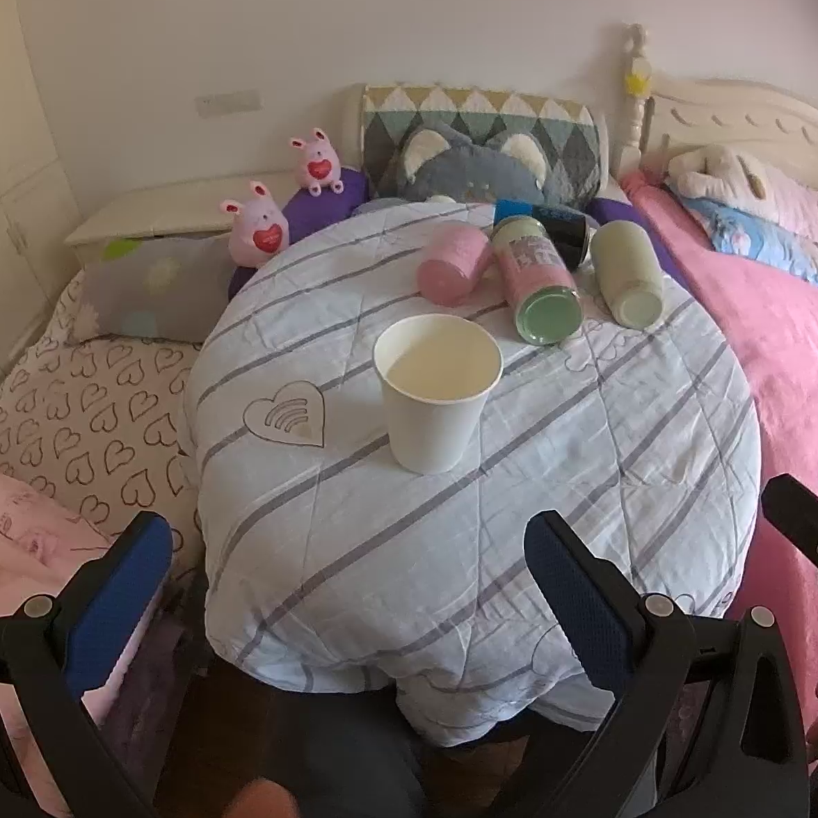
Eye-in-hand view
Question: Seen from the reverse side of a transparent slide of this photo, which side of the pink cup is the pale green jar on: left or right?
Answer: left

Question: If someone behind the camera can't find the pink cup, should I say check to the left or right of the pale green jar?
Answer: left

